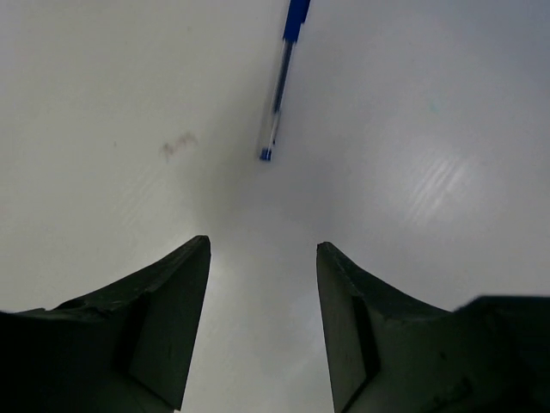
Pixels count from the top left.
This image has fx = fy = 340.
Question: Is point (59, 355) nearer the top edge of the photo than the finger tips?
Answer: No.

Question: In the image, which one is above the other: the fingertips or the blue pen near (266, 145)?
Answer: The blue pen near (266, 145).

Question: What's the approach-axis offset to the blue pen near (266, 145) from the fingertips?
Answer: 105 millimeters forward.

